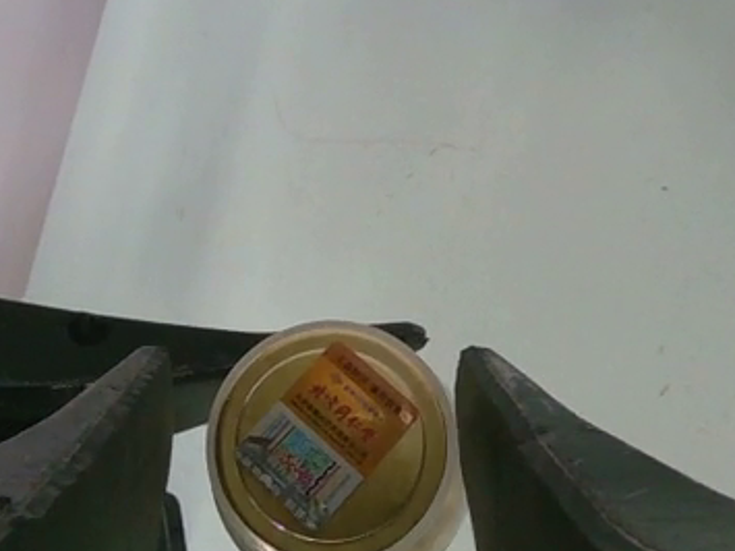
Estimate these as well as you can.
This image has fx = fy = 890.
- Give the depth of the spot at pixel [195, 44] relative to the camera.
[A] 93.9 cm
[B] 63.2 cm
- [B] 63.2 cm
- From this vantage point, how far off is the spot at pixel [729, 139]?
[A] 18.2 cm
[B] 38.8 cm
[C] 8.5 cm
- [B] 38.8 cm
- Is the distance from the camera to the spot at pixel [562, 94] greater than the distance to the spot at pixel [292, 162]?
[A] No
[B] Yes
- [A] No
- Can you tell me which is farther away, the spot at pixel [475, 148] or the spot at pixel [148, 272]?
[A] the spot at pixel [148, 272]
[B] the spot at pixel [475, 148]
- [A] the spot at pixel [148, 272]
